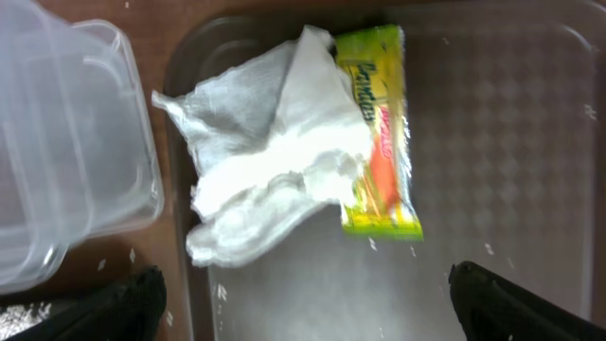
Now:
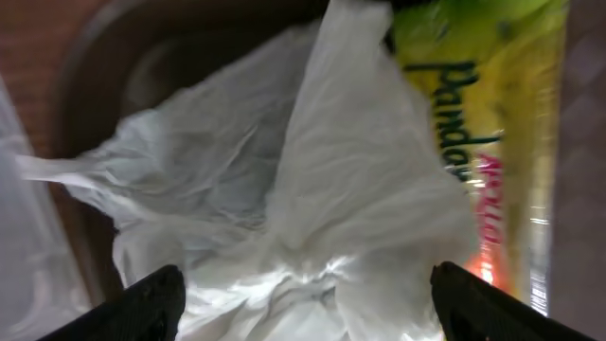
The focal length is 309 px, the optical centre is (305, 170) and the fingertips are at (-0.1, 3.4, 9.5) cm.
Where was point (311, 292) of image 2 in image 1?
[289, 177]
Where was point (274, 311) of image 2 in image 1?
[271, 190]
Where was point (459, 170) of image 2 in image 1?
[368, 114]
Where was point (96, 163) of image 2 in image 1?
[183, 104]
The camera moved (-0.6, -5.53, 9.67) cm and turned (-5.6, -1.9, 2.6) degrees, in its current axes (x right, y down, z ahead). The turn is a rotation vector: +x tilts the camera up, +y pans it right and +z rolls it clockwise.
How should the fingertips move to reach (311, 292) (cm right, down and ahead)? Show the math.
In image 1: (289, 177)
Lens distortion: small
Corrected for the turn = (289, 177) rotated by (5.6, 1.9, -2.6) degrees = (299, 147)
Disparity in y = 147 - 292 = -145 px
Pixels from centre = 147 - 170 = -23 px
Depth = (focal length * move down - pixels from centre * move ahead) / disparity = (309 * (-5.53) - (-23) * 9.67) / (-145) = (-1708.77 - (-222.41)) / (-145) = -1486.36 / (-145) = 10.3 cm
Right of the camera = (x - centre x) * depth / focal length = (311 - 305) * 10.3 / 309 = 0.2 cm
Down from the camera = (y - centre y) * depth / focal length = (292 - 170) * 10.3 / 309 = 4.1 cm
Offset = (right, down, depth) - fingertips = (0.2, 4.1, 10.3) - (-0.1, 3.4, 9.5) = (0.3, 0.7, 0.8) cm
Between the fingers? yes
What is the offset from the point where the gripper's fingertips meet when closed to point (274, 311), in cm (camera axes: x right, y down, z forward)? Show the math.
In image 1: (271, 190)
Lens distortion: small
Corrected for the turn = (271, 190) rotated by (5.6, 1.9, -2.6) degrees = (282, 161)
Disparity in y = 161 - 311 = -150 px
Pixels from centre = 161 - 170 = -9 px
Depth = (focal length * move down - pixels from centre * move ahead) / disparity = (309 * (-5.53) - (-9) * 9.67) / (-150) = (-1708.77 - (-87.03)) / (-150) = -1621.74 / (-150) = 10.8 cm
Right of the camera = (x - centre x) * depth / focal length = (274 - 305) * 10.8 / 309 = -1.1 cm
Down from the camera = (y - centre y) * depth / focal length = (311 - 170) * 10.8 / 309 = 4.9 cm
Offset = (right, down, depth) - fingertips = (-1.1, 4.9, 10.8) - (-0.1, 3.4, 9.5) = (-1.0, 1.5, 1.3) cm
Between the fingers? no
